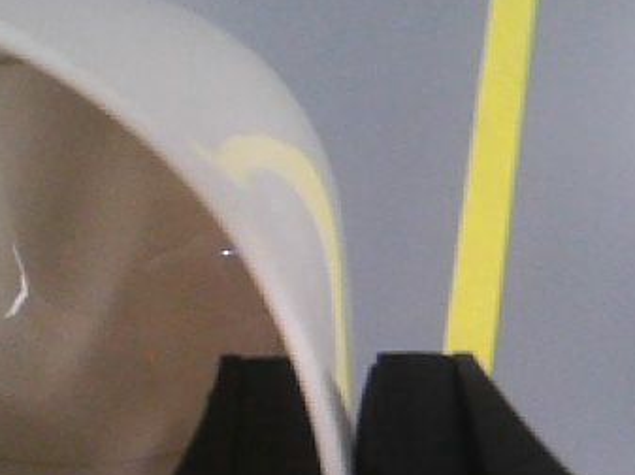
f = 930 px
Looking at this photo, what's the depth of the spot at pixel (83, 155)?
Approximately 7.1 in.
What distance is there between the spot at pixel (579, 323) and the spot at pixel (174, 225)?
Approximately 37.0 in.
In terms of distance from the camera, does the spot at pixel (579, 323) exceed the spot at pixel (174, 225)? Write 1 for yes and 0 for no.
1
